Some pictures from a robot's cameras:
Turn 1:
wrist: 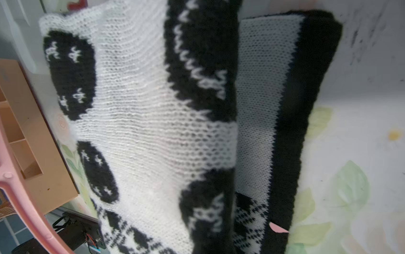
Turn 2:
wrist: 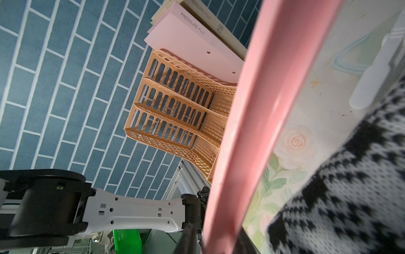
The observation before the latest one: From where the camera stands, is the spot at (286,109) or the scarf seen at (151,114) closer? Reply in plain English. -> Looks like the scarf seen at (151,114).
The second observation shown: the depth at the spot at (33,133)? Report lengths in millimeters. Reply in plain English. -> It's about 461 millimetres away.
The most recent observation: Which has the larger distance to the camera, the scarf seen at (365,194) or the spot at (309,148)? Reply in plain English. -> The spot at (309,148), it's more distant.
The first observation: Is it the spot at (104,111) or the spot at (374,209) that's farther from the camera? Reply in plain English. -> My answer is the spot at (374,209).
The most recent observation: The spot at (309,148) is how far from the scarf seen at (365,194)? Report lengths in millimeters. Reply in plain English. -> 292 millimetres or so.
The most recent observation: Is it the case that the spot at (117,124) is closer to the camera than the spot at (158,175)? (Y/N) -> Y
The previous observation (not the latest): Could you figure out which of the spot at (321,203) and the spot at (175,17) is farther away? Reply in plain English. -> The spot at (321,203), it's more distant.
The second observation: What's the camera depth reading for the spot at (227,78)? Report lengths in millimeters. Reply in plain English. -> The spot at (227,78) sits about 476 millimetres away.
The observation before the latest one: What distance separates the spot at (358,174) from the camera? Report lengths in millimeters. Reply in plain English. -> 141 millimetres from the camera.
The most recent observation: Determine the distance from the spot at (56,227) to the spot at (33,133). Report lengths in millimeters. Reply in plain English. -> About 373 millimetres, straight-line.
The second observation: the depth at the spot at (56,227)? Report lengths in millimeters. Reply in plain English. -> Somewhere near 220 millimetres.
